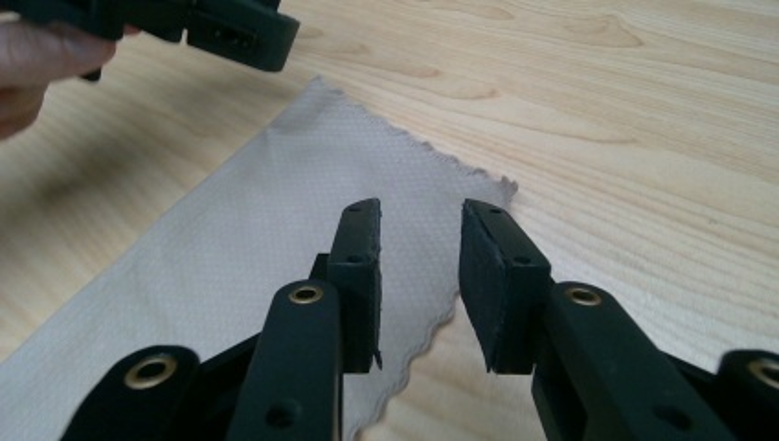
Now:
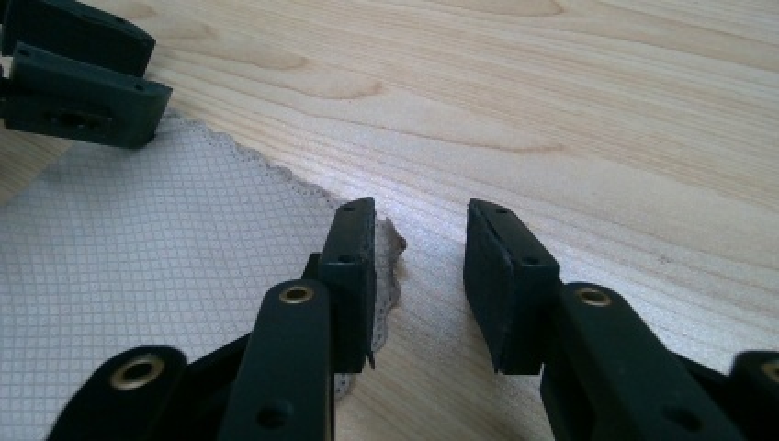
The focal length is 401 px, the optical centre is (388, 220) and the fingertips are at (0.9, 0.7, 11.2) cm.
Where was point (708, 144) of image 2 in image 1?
[756, 144]
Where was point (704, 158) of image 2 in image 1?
[752, 154]
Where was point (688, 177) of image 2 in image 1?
[737, 166]
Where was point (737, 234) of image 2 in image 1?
[773, 208]
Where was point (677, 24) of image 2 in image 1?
[739, 56]
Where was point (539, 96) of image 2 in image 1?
[619, 105]
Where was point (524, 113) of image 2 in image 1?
[606, 115]
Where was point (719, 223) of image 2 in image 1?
[759, 199]
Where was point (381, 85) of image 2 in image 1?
[495, 91]
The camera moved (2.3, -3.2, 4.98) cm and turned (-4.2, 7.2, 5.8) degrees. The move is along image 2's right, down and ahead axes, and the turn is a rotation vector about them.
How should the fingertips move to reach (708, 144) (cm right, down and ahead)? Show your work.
Match in image 1: (756, 144)
Lens distortion: small
With the camera's turn undone = (756, 144) rotated by (4.2, -7.2, -5.8) degrees = (668, 90)
Parallax in y = 90 - 144 = -54 px
Pixels from centre = 90 - 220 = -130 px
Depth = (focal length * move down - pixels from centre * move ahead) / parallax = (401 * (-3.2) - (-130) * 4.98) / (-54) = (-1283.2 - (-647.4)) / (-54) = -635.8 / (-54) = 11.8 cm
Right of the camera = (x - centre x) * depth / focal length = (708 - 388) * 11.8 / 401 = 9.4 cm
Down from the camera = (y - centre y) * depth / focal length = (144 - 220) * 11.8 / 401 = -2.2 cm
Offset = (right, down, depth) - fingertips = (9.4, -2.2, 11.8) - (0.9, 0.7, 11.2) = (8.5, -2.9, 0.6) cm
Is that point where the fingertips would close? no
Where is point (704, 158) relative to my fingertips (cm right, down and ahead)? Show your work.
Match in image 1: (752, 154)
Lens distortion: small
With the camera's turn undone = (752, 154) rotated by (4.2, -7.2, -5.8) degrees = (665, 100)
Parallax in y = 100 - 158 = -58 px
Pixels from centre = 100 - 220 = -120 px
Depth = (focal length * move down - pixels from centre * move ahead) / parallax = (401 * (-3.2) - (-120) * 4.98) / (-58) = (-1283.2 - (-597.6)) / (-58) = -685.6 / (-58) = 11.8 cm
Right of the camera = (x - centre x) * depth / focal length = (704 - 388) * 11.8 / 401 = 9.3 cm
Down from the camera = (y - centre y) * depth / focal length = (158 - 220) * 11.8 / 401 = -1.8 cm
Offset = (right, down, depth) - fingertips = (9.3, -1.8, 11.8) - (0.9, 0.7, 11.2) = (8.4, -2.5, 0.6) cm
Is that point where the fingertips would close? no
